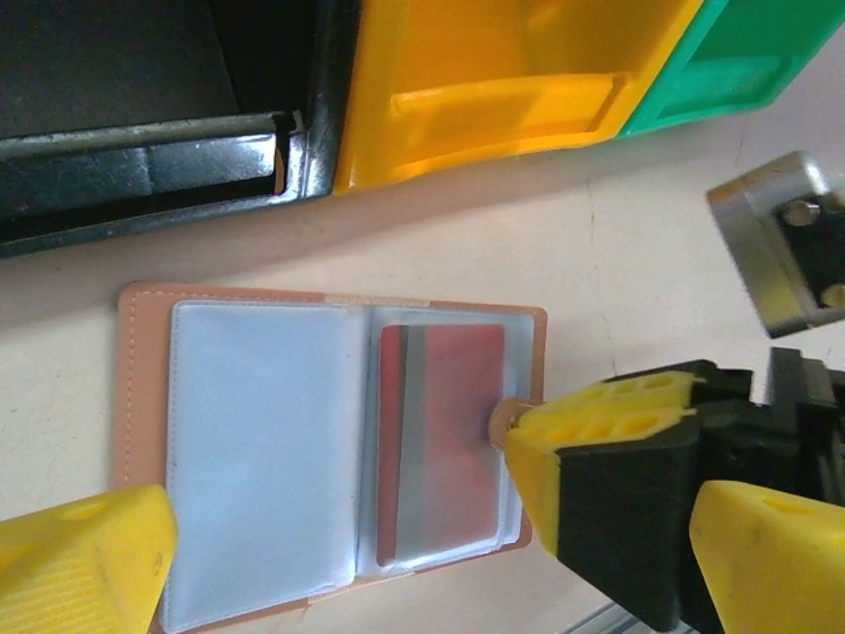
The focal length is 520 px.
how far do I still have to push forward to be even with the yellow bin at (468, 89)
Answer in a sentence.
The forward distance from the fingertips along the gripper's axis to the yellow bin at (468, 89) is 9.1 centimeters.
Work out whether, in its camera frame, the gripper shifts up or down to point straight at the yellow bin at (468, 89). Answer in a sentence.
Pointing the TCP at the yellow bin at (468, 89) means moving it in the image up.
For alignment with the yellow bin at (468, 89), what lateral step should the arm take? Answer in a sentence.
The lateral move that lines the hand up with the yellow bin at (468, 89) is 1.0 centimeters to the right.
